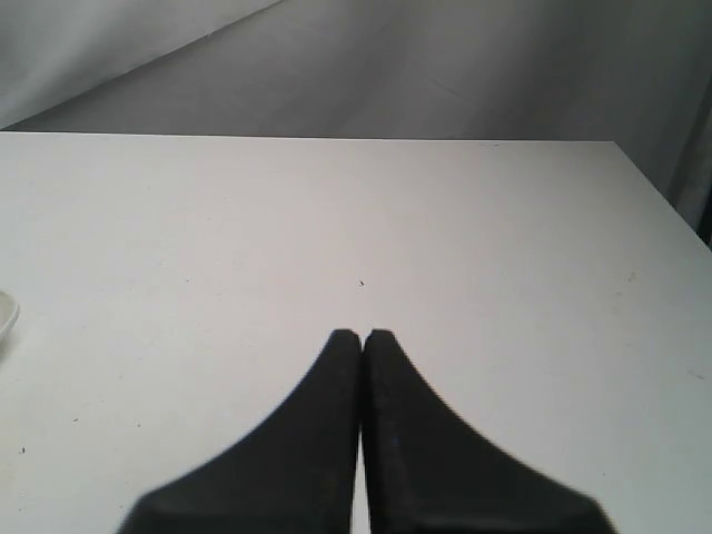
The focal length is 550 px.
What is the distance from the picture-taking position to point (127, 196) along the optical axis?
0.537 metres

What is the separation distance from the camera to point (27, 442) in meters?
0.304

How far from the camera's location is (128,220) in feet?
1.634

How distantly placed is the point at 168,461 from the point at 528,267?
0.301 m

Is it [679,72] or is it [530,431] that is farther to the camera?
[679,72]

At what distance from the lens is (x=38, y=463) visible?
11.58 inches

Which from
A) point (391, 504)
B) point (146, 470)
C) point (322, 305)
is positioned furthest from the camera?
point (322, 305)

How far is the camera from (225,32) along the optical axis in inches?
32.45

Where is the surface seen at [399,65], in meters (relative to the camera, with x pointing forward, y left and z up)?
(0.821, -0.068, 0.268)

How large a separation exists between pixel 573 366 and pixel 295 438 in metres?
0.328

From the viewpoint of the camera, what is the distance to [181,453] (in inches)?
11.82

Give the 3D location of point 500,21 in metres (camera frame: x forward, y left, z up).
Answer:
(0.765, -0.201, 0.309)

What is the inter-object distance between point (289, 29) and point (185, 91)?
20.8 cm

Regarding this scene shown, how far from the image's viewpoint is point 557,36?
2.512 feet

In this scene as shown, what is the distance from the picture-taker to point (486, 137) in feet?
2.835

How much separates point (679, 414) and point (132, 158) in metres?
0.554

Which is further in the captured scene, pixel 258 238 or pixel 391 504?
pixel 258 238
